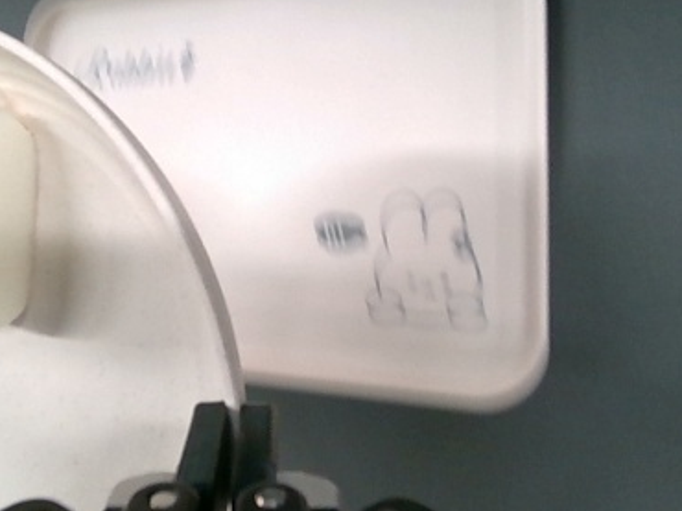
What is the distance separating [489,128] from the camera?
341 mm

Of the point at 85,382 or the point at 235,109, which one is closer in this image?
the point at 85,382

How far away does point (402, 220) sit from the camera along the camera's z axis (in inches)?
14.21

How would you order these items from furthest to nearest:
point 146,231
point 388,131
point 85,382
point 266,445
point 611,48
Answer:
point 388,131, point 611,48, point 85,382, point 146,231, point 266,445

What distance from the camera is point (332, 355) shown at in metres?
0.383

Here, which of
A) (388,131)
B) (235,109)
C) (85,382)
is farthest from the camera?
(235,109)

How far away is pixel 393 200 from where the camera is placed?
0.361m

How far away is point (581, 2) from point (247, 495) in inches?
11.12

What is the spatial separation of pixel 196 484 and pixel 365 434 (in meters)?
0.264

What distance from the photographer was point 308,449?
0.397 meters

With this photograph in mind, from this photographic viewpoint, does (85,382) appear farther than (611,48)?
No

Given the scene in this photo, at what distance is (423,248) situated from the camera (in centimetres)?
35.9

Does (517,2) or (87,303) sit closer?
(87,303)

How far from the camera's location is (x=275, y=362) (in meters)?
0.394

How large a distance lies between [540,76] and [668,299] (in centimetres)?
11.3

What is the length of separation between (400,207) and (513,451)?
12.9 cm

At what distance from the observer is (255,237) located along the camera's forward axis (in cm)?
38.8

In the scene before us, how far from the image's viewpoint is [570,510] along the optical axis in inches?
14.05

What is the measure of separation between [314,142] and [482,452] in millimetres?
176

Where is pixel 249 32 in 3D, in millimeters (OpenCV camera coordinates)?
(-49, -121, 375)

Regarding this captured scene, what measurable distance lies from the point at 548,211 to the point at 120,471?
0.753 feet

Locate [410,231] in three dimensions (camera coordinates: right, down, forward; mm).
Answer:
(34, -12, 361)

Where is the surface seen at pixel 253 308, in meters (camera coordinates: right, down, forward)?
(-0.049, 0.029, 0.394)
